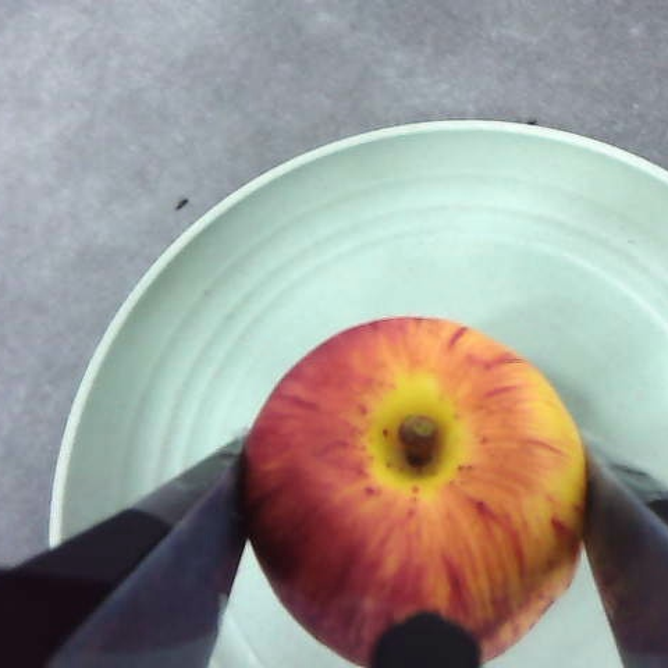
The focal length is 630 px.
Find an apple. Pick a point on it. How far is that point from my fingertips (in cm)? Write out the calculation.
Where the fingertips would meet: pixel (415, 453), depth ≈ 13.4 cm
Apple: pixel (415, 480), depth ≈ 10.9 cm
Ahead = object depth - fingertip depth = 10.9 - 13.4 = -2.5 cm
Right of the fingertips ≈ 0.0 cm
Down from the fingertips ≈ 0.0 cm
Straight-line distance = sqrt(ahead^2 + right^2 + down^2) = sqrt((-2.5)^2 + 0.0^2 + 0.0^2) = 2.5 cm
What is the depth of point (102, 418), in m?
0.17
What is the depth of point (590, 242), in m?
0.18
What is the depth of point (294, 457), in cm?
11.1
